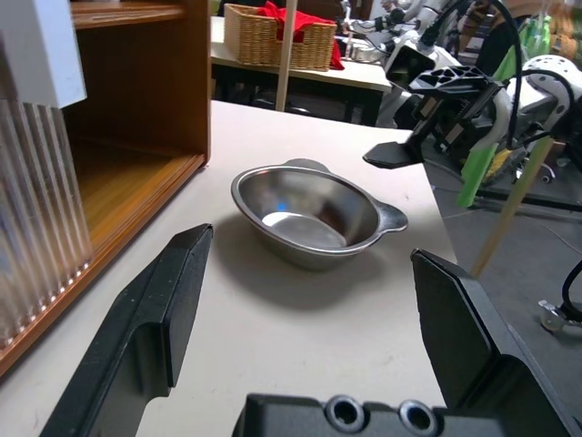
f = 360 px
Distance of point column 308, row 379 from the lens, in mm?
Roughly 212 millimetres
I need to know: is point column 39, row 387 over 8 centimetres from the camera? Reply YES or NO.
YES
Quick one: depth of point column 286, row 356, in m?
Roughly 0.224 metres
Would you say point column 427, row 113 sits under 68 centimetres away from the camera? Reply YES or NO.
YES
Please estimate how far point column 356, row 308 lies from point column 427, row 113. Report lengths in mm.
Roughly 205 millimetres
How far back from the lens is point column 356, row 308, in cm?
Roughly 26.7 centimetres
